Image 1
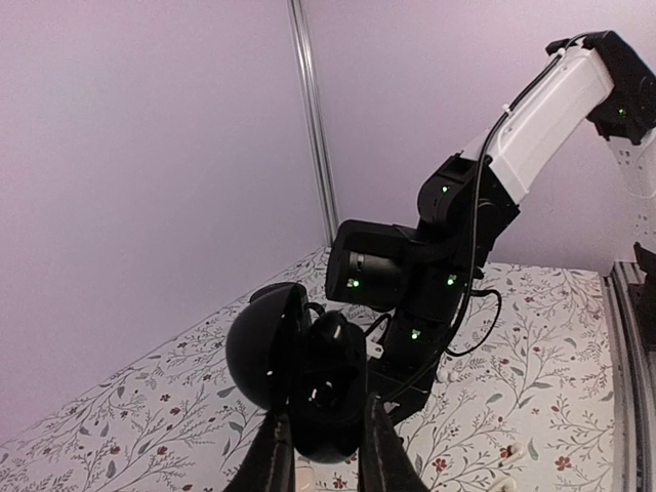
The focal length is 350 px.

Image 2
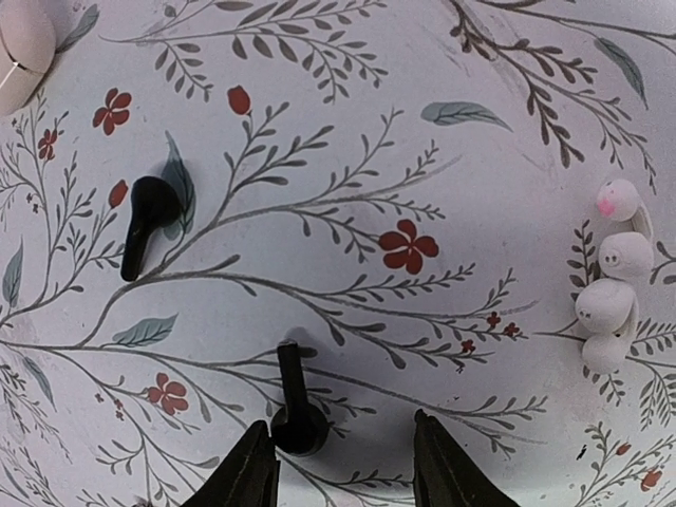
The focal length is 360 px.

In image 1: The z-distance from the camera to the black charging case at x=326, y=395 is 8.5 cm.
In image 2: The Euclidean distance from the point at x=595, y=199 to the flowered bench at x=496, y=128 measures 3.6 cm.
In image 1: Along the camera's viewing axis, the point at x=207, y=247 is 67.0 cm out.
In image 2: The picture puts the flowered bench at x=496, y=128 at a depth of 8.8 cm.
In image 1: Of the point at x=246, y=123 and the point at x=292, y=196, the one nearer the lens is the point at x=246, y=123.
